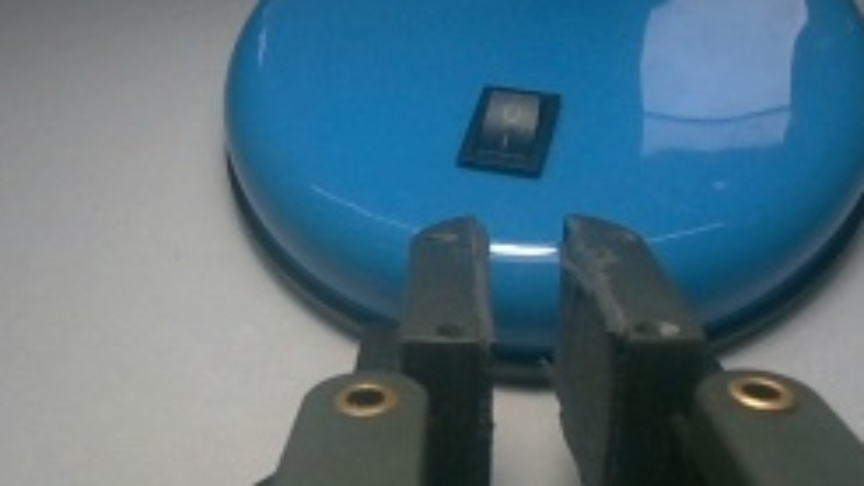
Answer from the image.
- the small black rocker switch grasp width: 0.015 m.
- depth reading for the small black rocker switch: 0.138 m.
